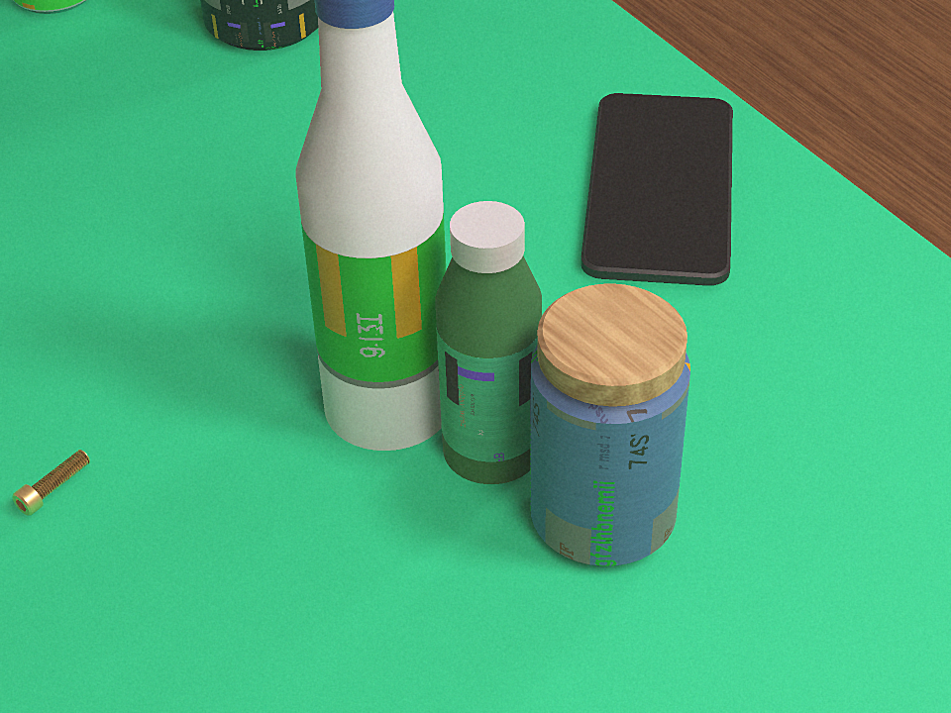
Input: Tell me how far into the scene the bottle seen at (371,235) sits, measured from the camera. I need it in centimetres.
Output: about 65.4 centimetres
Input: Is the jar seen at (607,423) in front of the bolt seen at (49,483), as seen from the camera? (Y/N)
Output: Y
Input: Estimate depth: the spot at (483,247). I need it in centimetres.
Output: about 64.1 centimetres
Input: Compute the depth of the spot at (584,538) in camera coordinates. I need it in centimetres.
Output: about 67.3 centimetres
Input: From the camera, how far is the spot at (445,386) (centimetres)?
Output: about 69.8 centimetres
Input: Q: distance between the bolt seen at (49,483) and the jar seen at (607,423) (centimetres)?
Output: about 26.0 centimetres
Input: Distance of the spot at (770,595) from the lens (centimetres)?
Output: about 67.7 centimetres
